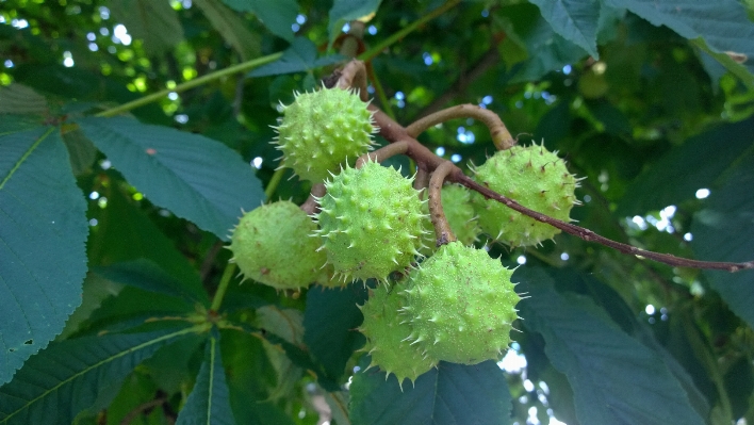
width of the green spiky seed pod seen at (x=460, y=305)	4.7 cm
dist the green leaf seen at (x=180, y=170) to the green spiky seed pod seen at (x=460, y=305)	16.3 cm
